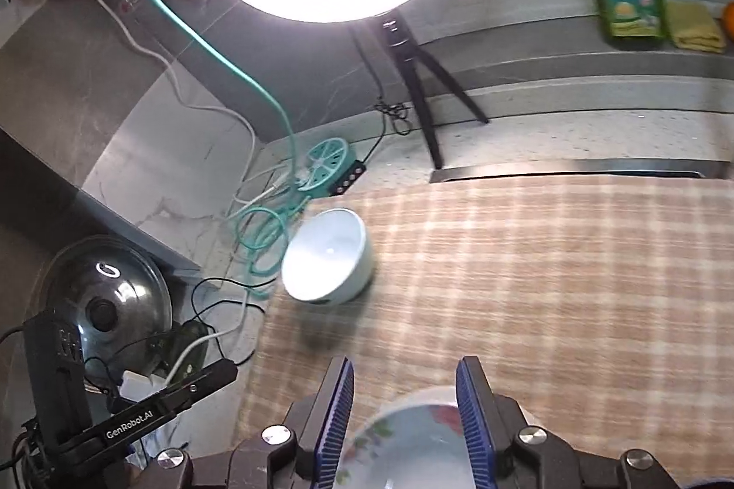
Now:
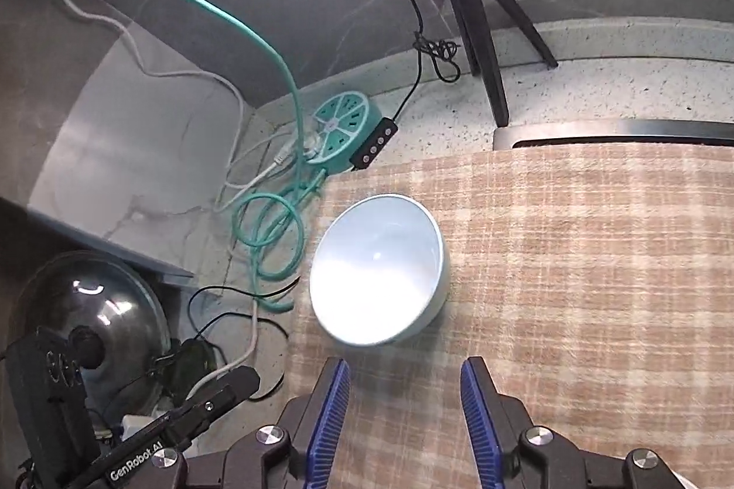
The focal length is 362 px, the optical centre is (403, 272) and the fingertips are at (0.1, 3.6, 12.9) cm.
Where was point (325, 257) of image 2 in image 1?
[295, 249]
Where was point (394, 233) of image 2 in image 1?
[340, 237]
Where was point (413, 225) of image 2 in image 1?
[352, 230]
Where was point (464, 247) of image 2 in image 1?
[389, 249]
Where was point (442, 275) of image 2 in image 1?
[365, 266]
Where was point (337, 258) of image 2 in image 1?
[299, 251]
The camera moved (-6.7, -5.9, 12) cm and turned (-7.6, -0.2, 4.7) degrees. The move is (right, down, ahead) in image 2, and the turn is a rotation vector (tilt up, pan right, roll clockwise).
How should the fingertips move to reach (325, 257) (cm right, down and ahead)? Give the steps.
Same point in image 1: (295, 249)
Lens distortion: small
Without the rotation = (295, 249) rotated by (7.6, 0.2, -4.7) degrees = (291, 209)
Shift in y = 209 - 257 = -48 px
Pixels from centre = 209 - 272 = -63 px
Depth = (focal length * move down - pixels from centre * move ahead) / shift = (362 * (-5.9) - (-63) * 12) / (-48) = (-2135.8 - (-756)) / (-48) = -1379.8 / (-48) = 28.7 cm
Right of the camera = (x - centre x) * depth / focal length = (325 - 403) * 28.7 / 362 = -6.2 cm
Down from the camera = (y - centre y) * depth / focal length = (257 - 272) * 28.7 / 362 = -1.2 cm
Offset = (right, down, depth) - fingertips = (-6.2, -1.2, 28.7) - (0.1, 3.6, 12.9) = (-6.3, -4.8, 15.8) cm
Would the fingertips close on that exact spot? no
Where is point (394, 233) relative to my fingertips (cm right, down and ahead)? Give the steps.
Same point in image 1: (340, 237)
Lens distortion: small
Without the rotation = (340, 237) rotated by (7.6, 0.2, -4.7) degrees = (335, 193)
Shift in x = 335 - 394 = -59 px
Pixels from centre = 335 - 403 = -68 px
Depth = (focal length * move right - pixels from centre * move ahead) / shift = (362 * (-6.7) - (-68) * 12) / (-59) = (-2425.4 - (-816)) / (-59) = -1609.4 / (-59) = 27.3 cm
Right of the camera = (x - centre x) * depth / focal length = (394 - 403) * 27.3 / 362 = -0.7 cm
Down from the camera = (y - centre y) * depth / focal length = (233 - 272) * 27.3 / 362 = -2.9 cm
Offset = (right, down, depth) - fingertips = (-0.7, -2.9, 27.3) - (0.1, 3.6, 12.9) = (-0.8, -6.5, 14.4) cm
Would the fingertips close on that exact spot? no
